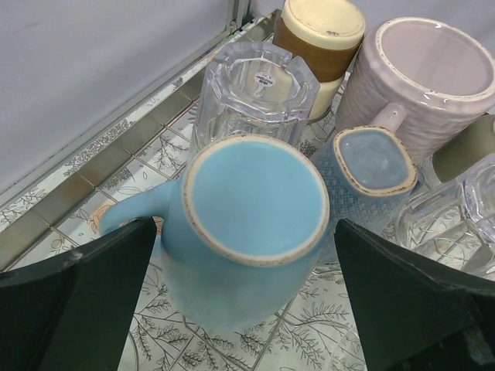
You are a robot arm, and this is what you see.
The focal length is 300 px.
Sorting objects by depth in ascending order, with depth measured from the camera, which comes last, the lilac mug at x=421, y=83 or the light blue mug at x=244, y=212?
The lilac mug.
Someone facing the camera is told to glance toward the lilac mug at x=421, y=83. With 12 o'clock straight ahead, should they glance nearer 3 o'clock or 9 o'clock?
9 o'clock.
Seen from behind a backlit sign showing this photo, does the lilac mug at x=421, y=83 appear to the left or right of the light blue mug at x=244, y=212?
Left.
